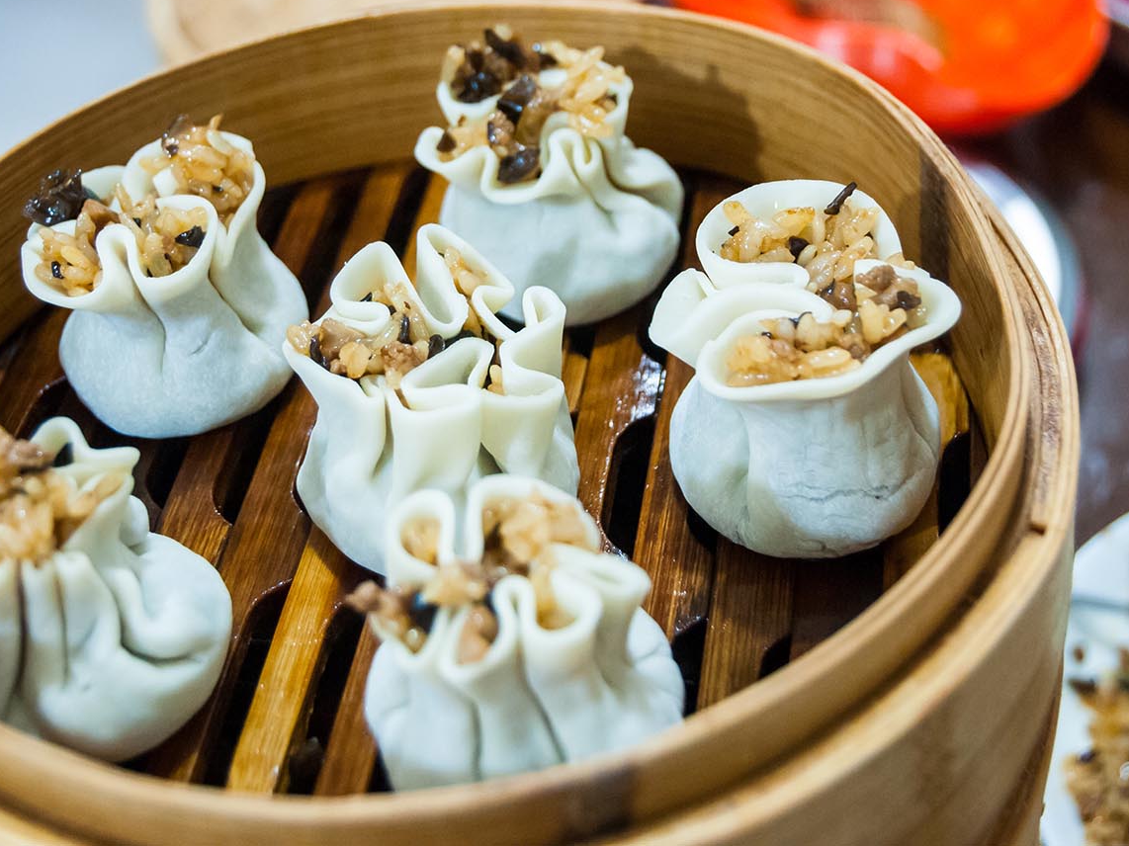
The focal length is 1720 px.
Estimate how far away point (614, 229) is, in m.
0.427
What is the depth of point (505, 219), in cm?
42.5
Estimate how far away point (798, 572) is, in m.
0.380
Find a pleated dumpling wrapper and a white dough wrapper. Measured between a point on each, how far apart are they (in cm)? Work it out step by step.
Pleated dumpling wrapper: at (804, 375), depth ≈ 35.5 cm
White dough wrapper: at (70, 614), depth ≈ 35.1 cm
Offset in the image plane ≈ 15.8 cm
Depth offset = 35.5 - 35.1 = 0.4 cm
Straight-line distance = √(offset in the image plane² + depth offset²) = √(15.8² + 0.4²) = 15.8 cm
